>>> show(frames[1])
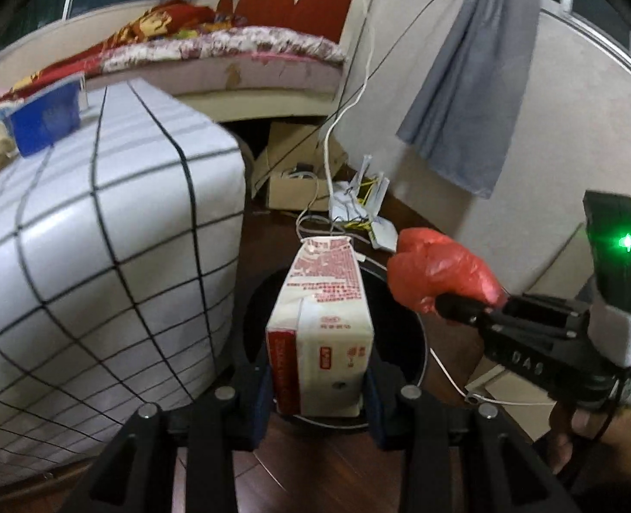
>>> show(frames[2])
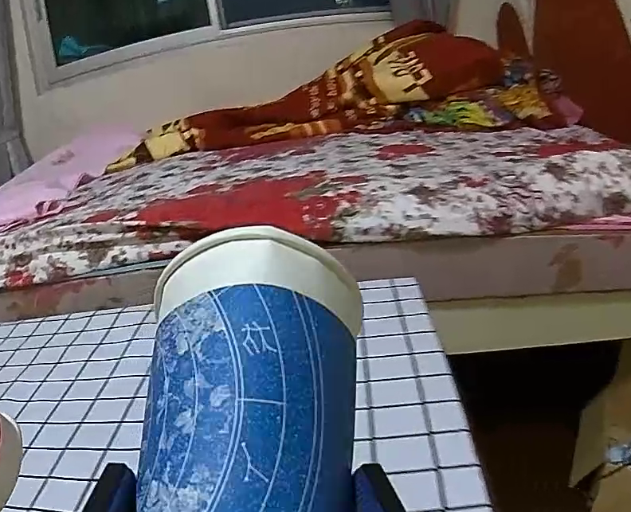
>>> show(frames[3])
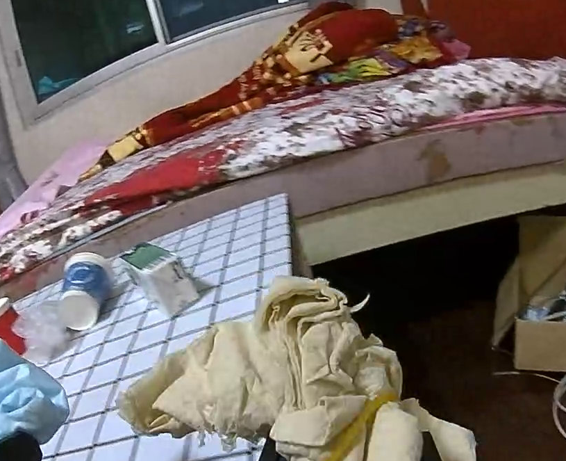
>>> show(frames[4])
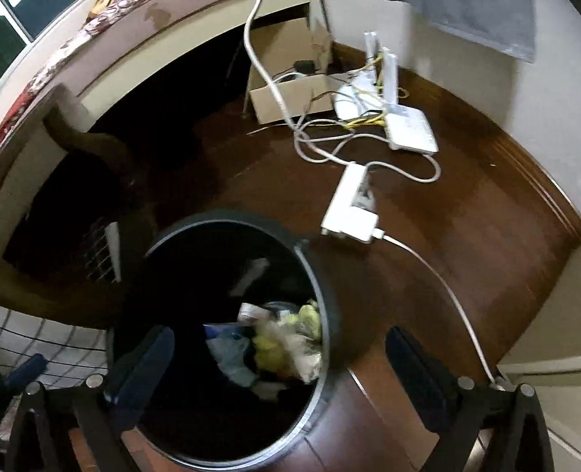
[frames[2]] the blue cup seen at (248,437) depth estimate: 9.4 cm
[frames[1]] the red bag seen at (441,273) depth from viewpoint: 16.9 cm
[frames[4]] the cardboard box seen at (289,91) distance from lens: 56.7 cm
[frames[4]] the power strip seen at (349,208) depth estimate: 41.3 cm
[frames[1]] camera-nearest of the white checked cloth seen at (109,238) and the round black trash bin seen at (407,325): The white checked cloth
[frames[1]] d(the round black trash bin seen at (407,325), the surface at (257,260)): 44.1 cm
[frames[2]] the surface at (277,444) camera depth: 9.4 cm
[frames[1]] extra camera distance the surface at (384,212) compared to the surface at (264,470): 62.0 cm
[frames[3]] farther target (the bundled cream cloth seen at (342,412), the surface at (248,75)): The surface at (248,75)
